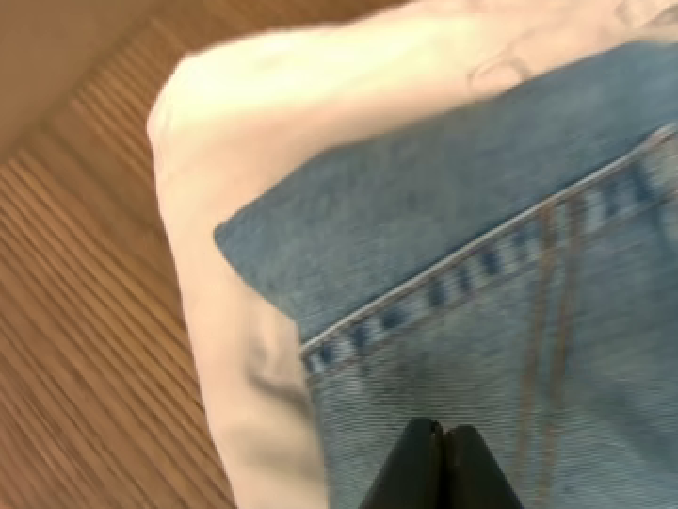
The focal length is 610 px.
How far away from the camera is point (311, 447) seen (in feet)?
0.597

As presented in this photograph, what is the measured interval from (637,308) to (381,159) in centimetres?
7.5

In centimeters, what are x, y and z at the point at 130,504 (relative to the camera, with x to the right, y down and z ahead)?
(-7.7, 9.4, 25.1)

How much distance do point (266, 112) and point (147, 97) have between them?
0.098 m

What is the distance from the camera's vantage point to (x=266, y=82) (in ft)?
0.700

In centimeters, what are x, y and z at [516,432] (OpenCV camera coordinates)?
(4.3, 4.3, 14.4)

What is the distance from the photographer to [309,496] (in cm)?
18.1

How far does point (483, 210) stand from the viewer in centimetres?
15.1

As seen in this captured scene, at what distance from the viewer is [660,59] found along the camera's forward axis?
0.144 metres

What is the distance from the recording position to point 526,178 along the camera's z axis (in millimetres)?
149

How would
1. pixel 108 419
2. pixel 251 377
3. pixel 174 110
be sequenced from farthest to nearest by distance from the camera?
pixel 108 419 → pixel 174 110 → pixel 251 377

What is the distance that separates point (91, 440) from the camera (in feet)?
0.857

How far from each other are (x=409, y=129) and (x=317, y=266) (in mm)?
44

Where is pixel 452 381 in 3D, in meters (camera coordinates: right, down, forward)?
(0.028, 0.031, 0.150)

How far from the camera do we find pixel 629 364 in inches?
5.42

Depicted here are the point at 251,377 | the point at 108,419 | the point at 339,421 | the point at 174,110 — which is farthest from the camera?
the point at 108,419

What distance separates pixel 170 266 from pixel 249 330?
0.084m

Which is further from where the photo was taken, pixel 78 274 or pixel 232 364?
pixel 78 274

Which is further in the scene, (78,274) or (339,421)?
(78,274)

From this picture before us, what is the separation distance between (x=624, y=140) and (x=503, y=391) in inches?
2.71

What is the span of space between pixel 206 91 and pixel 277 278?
0.280 ft

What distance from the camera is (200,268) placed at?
208mm
